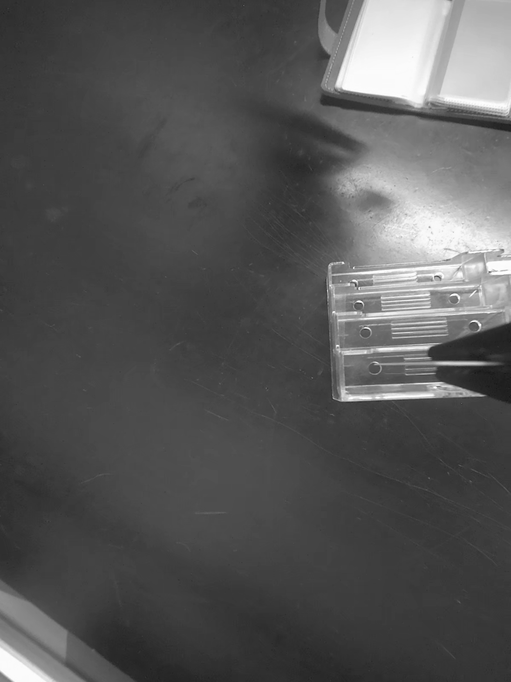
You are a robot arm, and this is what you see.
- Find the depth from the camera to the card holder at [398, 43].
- 25.4 cm
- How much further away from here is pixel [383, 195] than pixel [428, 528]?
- 5.1 cm
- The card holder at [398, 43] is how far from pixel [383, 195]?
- 13.1 cm
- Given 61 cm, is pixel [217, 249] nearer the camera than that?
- yes
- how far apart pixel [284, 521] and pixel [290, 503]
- 1.4 cm
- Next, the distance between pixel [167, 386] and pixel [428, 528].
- 21.0 cm
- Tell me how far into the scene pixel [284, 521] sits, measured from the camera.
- 20.1 cm
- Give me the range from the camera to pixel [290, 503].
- 20.3 cm
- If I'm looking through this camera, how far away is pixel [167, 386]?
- 23.4 cm
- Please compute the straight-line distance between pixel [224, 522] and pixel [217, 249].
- 21.8 cm
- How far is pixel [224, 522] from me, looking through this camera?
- 20.7 cm
